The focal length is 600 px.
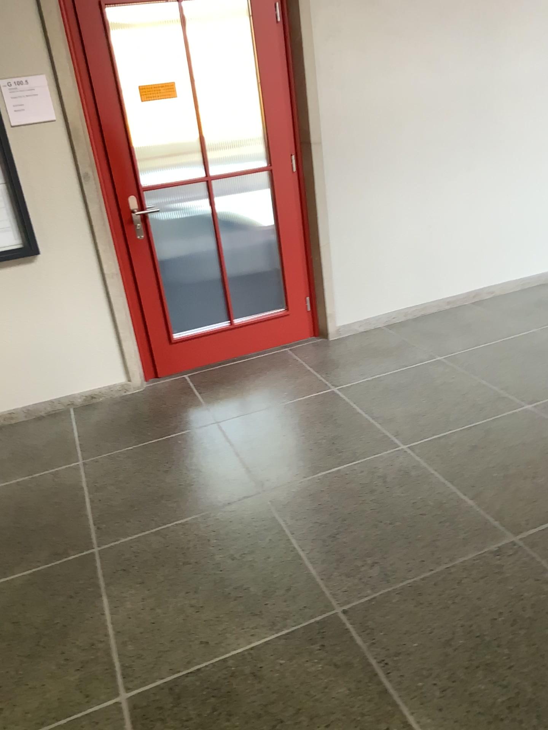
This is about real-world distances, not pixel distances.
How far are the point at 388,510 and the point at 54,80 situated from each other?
2.53 metres

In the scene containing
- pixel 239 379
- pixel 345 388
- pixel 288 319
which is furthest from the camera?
pixel 288 319

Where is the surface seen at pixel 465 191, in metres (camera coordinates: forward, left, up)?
(4.00, -1.26, 1.14)

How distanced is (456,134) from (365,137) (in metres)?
0.66

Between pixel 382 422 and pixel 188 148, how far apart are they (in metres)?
1.81

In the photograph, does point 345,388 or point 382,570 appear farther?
point 345,388

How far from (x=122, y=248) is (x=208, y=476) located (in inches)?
56.6

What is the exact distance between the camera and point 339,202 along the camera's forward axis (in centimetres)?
368

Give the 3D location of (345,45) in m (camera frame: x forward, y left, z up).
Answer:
(3.38, -0.39, 1.78)

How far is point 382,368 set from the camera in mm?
3469

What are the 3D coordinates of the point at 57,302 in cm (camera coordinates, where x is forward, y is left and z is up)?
(327, 118, 33)

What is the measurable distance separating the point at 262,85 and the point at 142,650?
2880mm

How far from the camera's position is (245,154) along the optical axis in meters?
3.45

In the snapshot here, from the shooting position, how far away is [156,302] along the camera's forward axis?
11.6ft

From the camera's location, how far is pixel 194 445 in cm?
293

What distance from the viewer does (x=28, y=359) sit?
332 cm

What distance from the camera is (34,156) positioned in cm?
297

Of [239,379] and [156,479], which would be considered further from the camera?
[239,379]

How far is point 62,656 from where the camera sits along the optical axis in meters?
1.86

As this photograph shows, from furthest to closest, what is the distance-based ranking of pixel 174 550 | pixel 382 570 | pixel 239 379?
1. pixel 239 379
2. pixel 174 550
3. pixel 382 570

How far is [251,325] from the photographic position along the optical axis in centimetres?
382

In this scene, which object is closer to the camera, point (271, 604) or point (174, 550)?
point (271, 604)

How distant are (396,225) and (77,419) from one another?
2.30 meters
